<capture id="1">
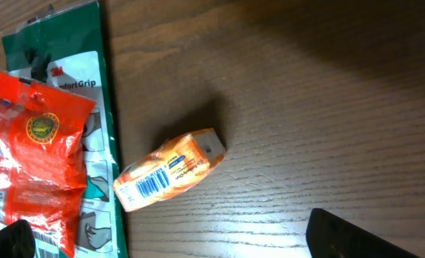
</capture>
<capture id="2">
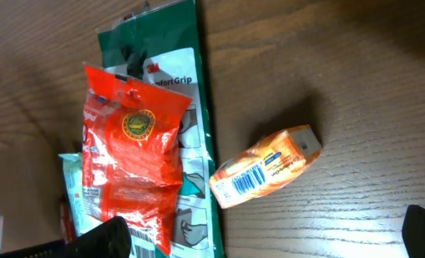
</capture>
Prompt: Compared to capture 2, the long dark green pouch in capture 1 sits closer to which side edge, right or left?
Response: Left

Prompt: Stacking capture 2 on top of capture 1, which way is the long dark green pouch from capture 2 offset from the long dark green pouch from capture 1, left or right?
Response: Right

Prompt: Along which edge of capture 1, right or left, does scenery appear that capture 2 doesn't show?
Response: Right

